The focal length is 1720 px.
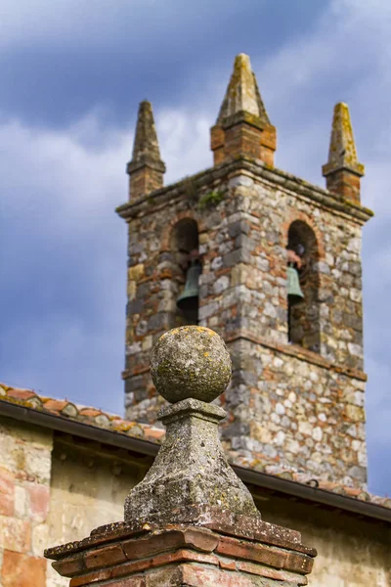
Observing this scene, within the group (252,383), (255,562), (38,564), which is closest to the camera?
(255,562)

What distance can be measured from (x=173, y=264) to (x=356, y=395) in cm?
318

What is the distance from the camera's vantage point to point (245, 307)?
2266cm

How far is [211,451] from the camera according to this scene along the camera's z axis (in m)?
5.22

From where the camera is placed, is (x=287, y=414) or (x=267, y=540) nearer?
(x=267, y=540)

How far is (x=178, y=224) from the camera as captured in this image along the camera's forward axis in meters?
24.7

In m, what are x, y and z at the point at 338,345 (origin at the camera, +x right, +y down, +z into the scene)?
(2.00, 0.73, 24.11)

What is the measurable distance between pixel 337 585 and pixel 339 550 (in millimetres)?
279

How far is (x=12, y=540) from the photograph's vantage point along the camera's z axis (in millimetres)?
10188

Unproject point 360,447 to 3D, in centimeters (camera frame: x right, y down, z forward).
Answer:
(230, 215, 2409)

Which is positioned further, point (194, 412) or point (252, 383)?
point (252, 383)

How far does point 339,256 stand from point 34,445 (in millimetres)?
14780

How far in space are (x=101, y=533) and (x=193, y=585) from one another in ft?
1.52

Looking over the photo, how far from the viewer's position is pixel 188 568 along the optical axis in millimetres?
4761

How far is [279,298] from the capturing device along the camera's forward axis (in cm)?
2329

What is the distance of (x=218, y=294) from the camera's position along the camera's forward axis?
76.1ft

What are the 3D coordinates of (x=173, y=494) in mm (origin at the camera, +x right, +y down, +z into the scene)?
(-64, 586, 5031)

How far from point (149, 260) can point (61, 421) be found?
1453 cm

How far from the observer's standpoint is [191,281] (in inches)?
951

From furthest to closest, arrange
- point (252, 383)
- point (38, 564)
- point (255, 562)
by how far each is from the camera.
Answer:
point (252, 383) > point (38, 564) > point (255, 562)

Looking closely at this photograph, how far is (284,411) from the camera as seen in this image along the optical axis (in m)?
22.7

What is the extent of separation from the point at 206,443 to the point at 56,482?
18.8 ft

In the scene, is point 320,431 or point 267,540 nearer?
point 267,540
